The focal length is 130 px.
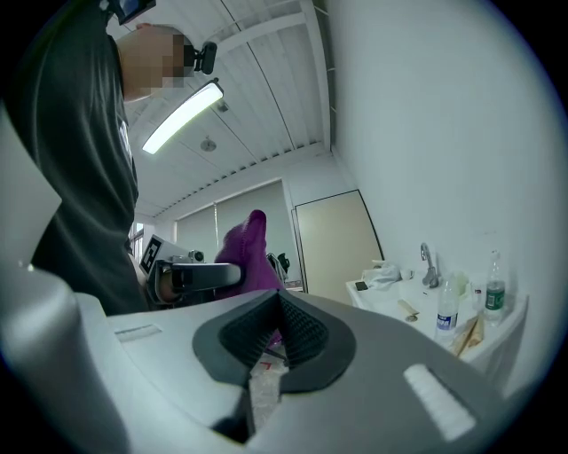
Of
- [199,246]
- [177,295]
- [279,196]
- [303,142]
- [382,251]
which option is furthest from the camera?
[199,246]

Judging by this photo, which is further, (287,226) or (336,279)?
(287,226)

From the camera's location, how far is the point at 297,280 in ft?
7.54

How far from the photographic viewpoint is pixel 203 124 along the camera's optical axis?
1.41 metres

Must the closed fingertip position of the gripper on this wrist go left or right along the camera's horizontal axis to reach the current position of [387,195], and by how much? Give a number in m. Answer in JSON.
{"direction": "right", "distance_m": 0.926}

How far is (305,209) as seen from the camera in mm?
1851

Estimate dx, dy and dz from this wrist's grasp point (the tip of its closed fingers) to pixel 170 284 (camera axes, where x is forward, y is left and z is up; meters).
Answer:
(0.036, 0.143, -0.028)

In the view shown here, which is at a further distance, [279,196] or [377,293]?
[279,196]

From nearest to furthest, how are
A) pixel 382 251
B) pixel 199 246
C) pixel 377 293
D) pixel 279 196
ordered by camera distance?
pixel 377 293 → pixel 382 251 → pixel 279 196 → pixel 199 246

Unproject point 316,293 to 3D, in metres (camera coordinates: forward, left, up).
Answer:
(1.433, -0.398, -0.801)

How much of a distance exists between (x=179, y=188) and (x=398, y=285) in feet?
13.03

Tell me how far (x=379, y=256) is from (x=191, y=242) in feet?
13.22

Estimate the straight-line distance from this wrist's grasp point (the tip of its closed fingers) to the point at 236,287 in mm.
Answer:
58

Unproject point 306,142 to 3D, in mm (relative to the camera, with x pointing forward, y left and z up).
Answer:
(2187, -443, 1479)

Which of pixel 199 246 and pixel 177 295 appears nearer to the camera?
pixel 177 295

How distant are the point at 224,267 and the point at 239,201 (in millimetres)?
2956

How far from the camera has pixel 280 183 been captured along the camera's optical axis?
267.1 cm

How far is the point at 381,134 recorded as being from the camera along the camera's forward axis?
0.78m

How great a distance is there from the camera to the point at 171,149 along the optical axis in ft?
5.21

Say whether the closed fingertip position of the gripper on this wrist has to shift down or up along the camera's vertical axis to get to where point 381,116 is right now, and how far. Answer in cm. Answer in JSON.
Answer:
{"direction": "up", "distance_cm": 82.4}

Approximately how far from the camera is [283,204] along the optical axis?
101.68 inches

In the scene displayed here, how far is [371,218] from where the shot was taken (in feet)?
4.84

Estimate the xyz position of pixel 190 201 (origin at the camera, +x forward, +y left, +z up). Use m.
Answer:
(3.152, 2.439, 0.598)

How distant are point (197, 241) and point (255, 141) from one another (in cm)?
277.6

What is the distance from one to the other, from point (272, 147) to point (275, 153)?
0.18 m

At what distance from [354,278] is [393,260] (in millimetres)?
469

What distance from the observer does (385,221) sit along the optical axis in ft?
3.70
